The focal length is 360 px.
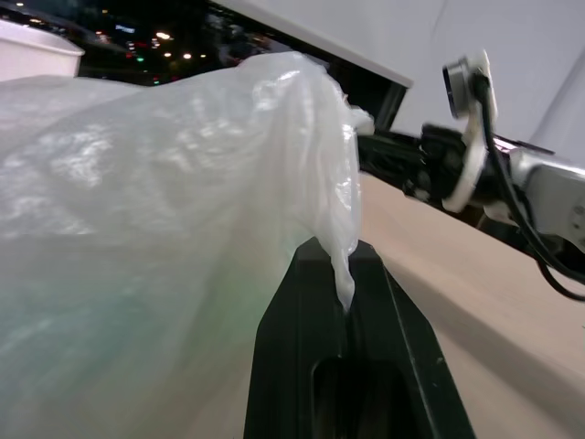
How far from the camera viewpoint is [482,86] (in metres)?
0.220

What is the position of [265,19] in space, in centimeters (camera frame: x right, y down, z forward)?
(-7.4, -55.8, 99.1)

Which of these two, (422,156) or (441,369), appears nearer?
(441,369)

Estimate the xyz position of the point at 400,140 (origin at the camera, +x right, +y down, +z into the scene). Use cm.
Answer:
(7.6, -5.7, 25.2)

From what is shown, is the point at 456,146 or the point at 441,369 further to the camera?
the point at 456,146

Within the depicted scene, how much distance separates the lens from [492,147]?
0.222 meters

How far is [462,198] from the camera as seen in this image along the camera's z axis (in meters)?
0.244

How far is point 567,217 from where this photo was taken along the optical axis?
9.00 inches

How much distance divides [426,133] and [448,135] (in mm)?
15

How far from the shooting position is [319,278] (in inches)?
2.68

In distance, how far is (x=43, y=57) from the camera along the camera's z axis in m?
0.349

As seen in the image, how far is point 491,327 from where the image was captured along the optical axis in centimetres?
31.5

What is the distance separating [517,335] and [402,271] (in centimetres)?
11.3

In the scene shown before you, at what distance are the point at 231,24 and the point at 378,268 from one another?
3.428 feet

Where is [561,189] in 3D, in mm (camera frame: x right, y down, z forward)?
(174, -20, 230)

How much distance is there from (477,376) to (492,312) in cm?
12.1

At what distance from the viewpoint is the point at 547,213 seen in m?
0.240

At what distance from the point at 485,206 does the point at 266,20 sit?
0.938 meters

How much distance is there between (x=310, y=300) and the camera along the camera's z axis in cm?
6.3

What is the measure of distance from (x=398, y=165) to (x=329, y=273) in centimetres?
19.9
